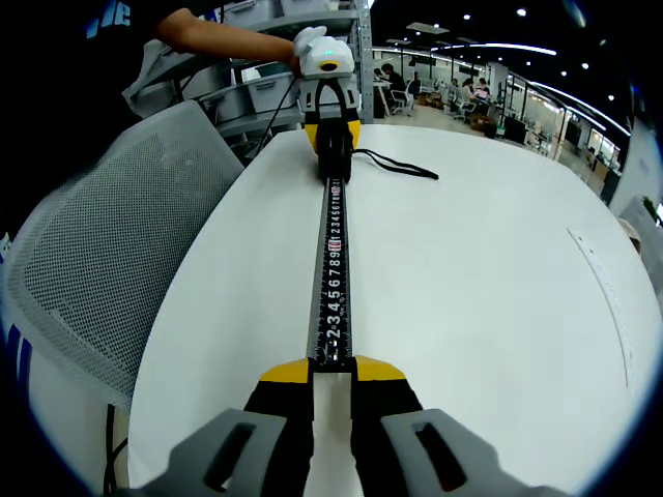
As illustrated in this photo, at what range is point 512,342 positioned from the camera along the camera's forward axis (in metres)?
0.13

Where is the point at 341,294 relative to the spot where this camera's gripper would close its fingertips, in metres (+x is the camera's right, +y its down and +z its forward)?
(0.000, -0.034, 0.030)

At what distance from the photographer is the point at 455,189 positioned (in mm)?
279

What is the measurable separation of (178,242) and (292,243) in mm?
183

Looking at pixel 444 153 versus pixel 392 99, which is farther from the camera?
pixel 392 99

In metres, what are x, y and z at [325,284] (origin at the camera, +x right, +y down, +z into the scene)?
(-0.007, 0.021, 0.163)

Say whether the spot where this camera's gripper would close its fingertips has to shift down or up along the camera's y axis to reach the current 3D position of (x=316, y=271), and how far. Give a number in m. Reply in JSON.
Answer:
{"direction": "up", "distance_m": 0.049}

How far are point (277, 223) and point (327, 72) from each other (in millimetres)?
233

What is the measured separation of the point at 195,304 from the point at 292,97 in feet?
4.51

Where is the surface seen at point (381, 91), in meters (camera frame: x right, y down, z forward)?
(0.884, -3.146, 3.240)

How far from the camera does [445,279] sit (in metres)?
0.18

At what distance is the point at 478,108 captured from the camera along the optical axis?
3.25 metres

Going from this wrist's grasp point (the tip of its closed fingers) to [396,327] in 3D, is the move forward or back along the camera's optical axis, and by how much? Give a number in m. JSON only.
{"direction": "forward", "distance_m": 0.027}

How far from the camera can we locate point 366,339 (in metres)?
0.15

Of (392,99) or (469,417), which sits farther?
(392,99)

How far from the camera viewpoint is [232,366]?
13.7cm

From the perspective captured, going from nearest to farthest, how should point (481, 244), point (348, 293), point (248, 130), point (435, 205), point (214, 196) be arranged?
point (348, 293) → point (481, 244) → point (435, 205) → point (214, 196) → point (248, 130)

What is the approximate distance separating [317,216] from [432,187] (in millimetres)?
172

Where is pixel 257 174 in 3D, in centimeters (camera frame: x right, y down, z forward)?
(-13.6, -14.4, 34.7)

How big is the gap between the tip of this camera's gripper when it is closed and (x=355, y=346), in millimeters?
23

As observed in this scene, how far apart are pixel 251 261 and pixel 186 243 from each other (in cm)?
14.7

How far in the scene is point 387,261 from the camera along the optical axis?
0.644 feet

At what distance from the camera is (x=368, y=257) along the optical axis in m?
0.20

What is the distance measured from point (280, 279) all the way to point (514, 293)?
0.23 m

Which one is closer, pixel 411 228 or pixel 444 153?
pixel 411 228

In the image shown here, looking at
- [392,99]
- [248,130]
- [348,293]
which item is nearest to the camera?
[348,293]

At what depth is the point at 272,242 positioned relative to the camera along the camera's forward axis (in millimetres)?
224
